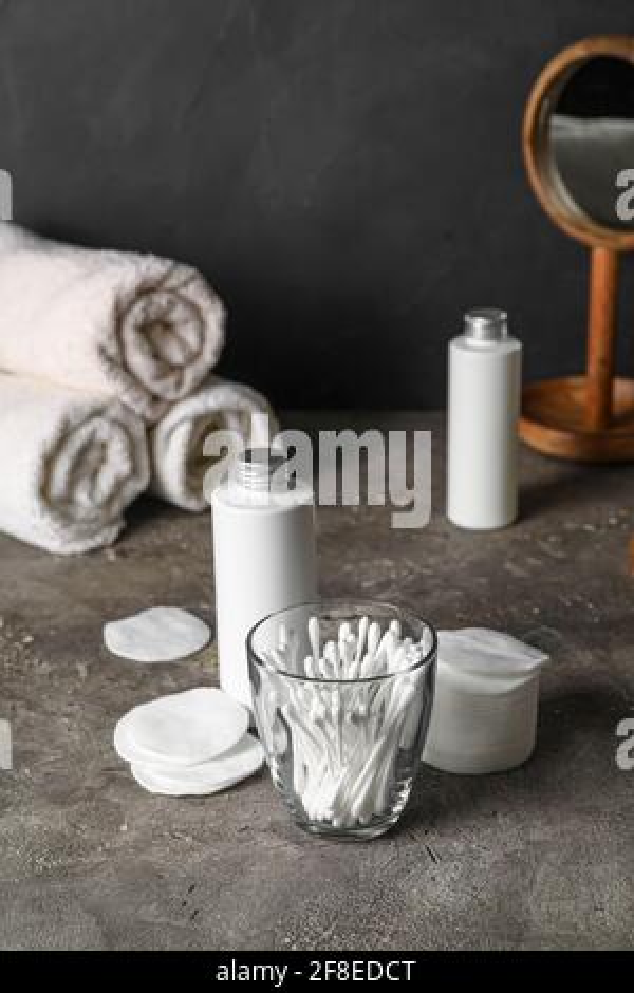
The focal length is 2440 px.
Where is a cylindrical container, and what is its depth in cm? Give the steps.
Location: (258, 556)
Endpoints: (237, 698), (273, 455)
Size in the image = √((273 − 237)² + (698 − 455)²) = 246 px
Actual size ≈ 11.1 cm
Distance from the camera = focal length × actual size ÷ size in the image = 2440 × 11.1 ÷ 246 = 110.1 cm
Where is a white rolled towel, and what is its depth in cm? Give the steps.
Location: (193, 434)
Endpoints: (155, 495), (241, 383)
Size in the image = √((241 − 155)² + (495 − 383)²) = 141 px
Actual size ≈ 7.8 cm
Distance from the camera = focal length × actual size ÷ size in the image = 2440 × 7.8 ÷ 141 = 135.0 cm
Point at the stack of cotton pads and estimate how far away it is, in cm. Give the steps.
Location: (189, 744)
Endpoints: (115, 742), (260, 746)
Size in the image = √((260 − 115)² + (746 − 742)²) = 145 px
Actual size ≈ 6.5 cm
Distance from the camera = focal length × actual size ÷ size in the image = 2440 × 6.5 ÷ 145 = 109.4 cm
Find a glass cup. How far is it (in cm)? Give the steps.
Location: (343, 710)
Endpoints: (339, 601), (347, 837)
Size in the image = √((347 − 339)² + (837 − 601)²) = 236 px
Actual size ≈ 9.8 cm
Distance from the camera = focal length × actual size ÷ size in the image = 2440 × 9.8 ÷ 236 = 101.3 cm
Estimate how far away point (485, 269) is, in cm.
147.3
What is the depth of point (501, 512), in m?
1.33
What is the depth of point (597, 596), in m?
1.24
